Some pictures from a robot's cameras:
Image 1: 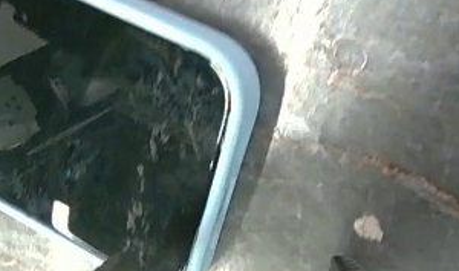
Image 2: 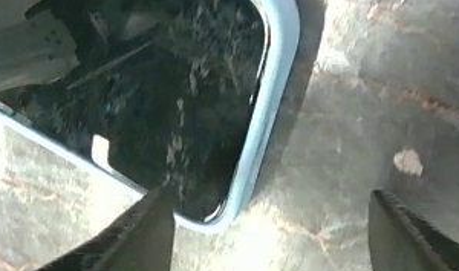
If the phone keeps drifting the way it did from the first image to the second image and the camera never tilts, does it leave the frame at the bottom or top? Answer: Top.
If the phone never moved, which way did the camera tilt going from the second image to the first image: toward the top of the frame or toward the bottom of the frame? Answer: Toward the top of the frame.
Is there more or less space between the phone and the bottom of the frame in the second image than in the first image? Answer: More.
